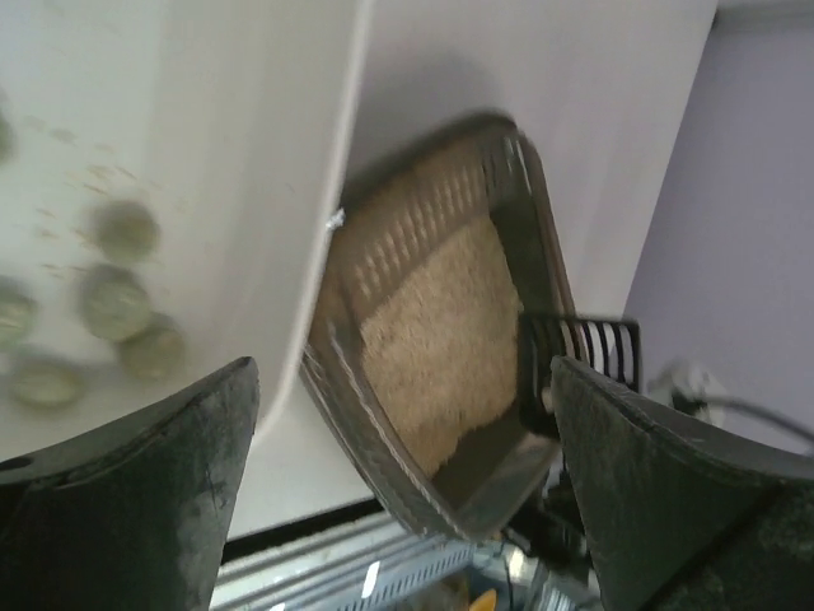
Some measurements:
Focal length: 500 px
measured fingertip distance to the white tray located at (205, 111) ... 22.5 centimeters
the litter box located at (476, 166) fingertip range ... 24.7 centimeters
